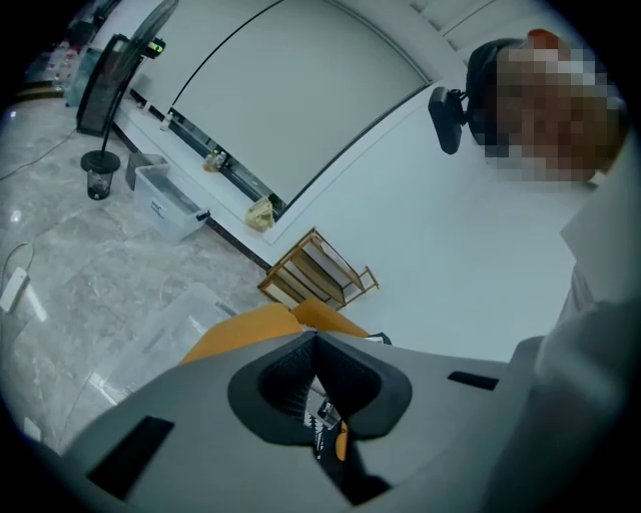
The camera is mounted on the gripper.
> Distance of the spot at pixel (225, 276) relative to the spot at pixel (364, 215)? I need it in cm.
around 126.3 centimetres
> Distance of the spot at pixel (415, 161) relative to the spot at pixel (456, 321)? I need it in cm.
around 125.0 centimetres
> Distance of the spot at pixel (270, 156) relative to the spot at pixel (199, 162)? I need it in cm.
around 74.1 centimetres
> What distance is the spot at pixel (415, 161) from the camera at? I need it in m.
around 1.019 metres
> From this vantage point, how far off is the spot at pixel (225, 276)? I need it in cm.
around 111.3 centimetres
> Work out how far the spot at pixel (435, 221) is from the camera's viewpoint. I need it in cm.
around 126.3 centimetres
